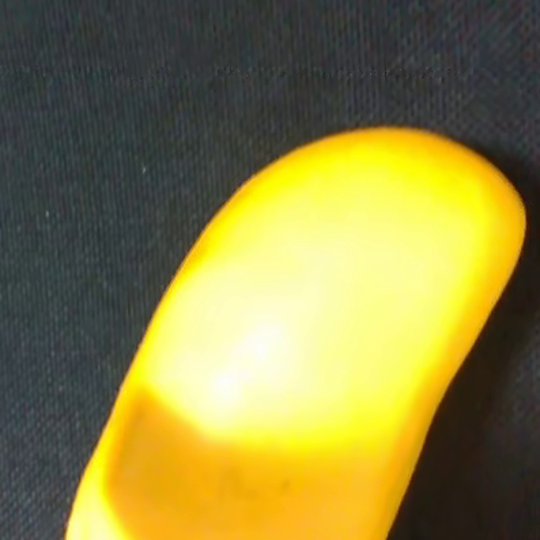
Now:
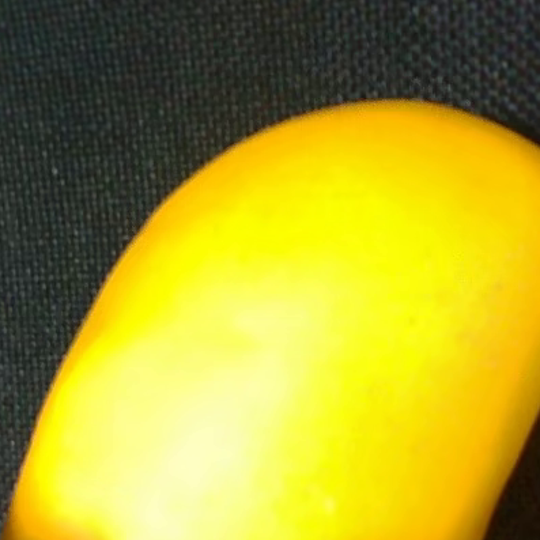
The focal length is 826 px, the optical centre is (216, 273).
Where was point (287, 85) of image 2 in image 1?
[310, 110]
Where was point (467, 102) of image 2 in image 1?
[433, 122]
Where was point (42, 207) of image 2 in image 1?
[134, 195]
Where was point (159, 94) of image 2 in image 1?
[219, 115]
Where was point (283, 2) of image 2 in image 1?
[307, 52]
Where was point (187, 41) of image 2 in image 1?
[239, 78]
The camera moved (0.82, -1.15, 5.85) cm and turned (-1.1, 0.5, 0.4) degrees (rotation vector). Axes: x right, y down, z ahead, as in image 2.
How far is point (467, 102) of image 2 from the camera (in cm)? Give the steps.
Match in image 1: (433, 122)
Lens distortion: small
Corrected for the turn = (433, 122) rotated by (1.1, -0.5, -0.4) degrees = (425, 104)
Parallax in x = 425 − 467 = -42 px
Pixels from centre = 425 − 216 = 209 px
Depth = (focal length × move right − pixels from centre × move ahead) / parallax = (826 × 0.82 − 209 × 5.85) / (-42) = (677.32 − 1222.65) / (-42) = -545.33 / (-42) = 13.0 cm
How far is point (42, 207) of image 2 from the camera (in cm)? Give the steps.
Match in image 1: (134, 195)
Lens distortion: small
Corrected for the turn = (134, 195) rotated by (1.1, -0.5, -0.4) degrees = (126, 179)
Parallax in x = 126 − 42 = 84 px
Pixels from centre = 126 − 216 = -90 px
Depth = (focal length × move right − pixels from centre × move ahead) / parallax = (826 × 0.82 − (-90) × 5.85) / 84 = (677.32 − (-526.5)) / 84 = 1203.82 / 84 = 14.3 cm
